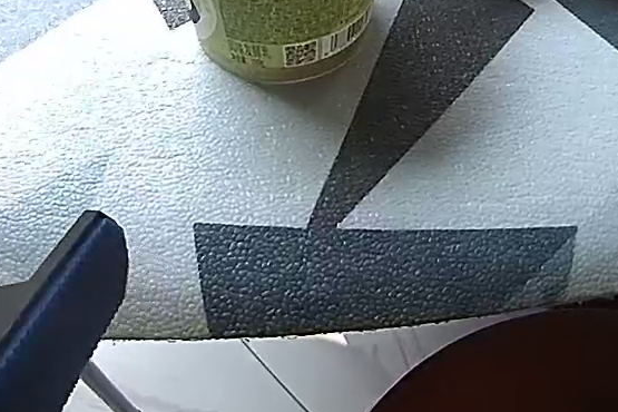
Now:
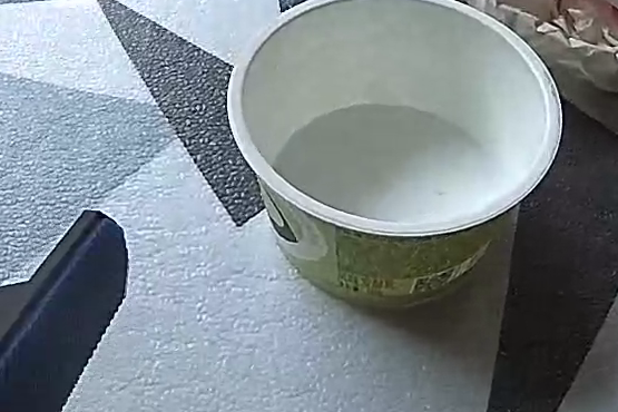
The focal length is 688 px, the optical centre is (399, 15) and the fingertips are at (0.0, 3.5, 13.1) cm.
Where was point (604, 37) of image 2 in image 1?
out of view
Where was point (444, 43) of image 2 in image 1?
out of view
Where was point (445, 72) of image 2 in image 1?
out of view
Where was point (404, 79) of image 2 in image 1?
out of view
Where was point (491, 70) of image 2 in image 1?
out of view
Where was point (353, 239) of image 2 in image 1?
out of view
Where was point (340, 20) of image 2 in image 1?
out of view
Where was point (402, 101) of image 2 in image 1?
out of view
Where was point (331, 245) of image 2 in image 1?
[217, 11]
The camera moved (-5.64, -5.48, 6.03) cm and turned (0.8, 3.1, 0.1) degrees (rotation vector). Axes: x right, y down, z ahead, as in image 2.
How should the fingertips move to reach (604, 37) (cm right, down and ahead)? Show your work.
Same point in image 1: out of view, so can't triangulate
Estimated depth: about 23.7 cm
Right of the camera: about 7.3 cm
Down from the camera: about 0.8 cm
From the fingertips = (right, down, depth) - fingertips = (7.3, 0.8, 23.7) - (0.0, 3.5, 13.1) = (7.3, -2.7, 10.6) cm
Between the fingers? no
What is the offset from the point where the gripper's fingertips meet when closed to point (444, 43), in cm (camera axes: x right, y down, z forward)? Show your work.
Same point in image 1: out of view, so can't triangulate
Estimated depth: about 21.3 cm
Right of the camera = (x - centre x) * depth / focal length = (444 - 399) * 21.3 / 688 = 1.4 cm
Down from the camera = (y - centre y) * depth / focal length = (43 - 15) * 21.3 / 688 = 0.9 cm
From the fingertips = (right, down, depth) - fingertips = (1.4, 0.9, 21.3) - (0.0, 3.5, 13.1) = (1.4, -2.6, 8.2) cm
Between the fingers? no
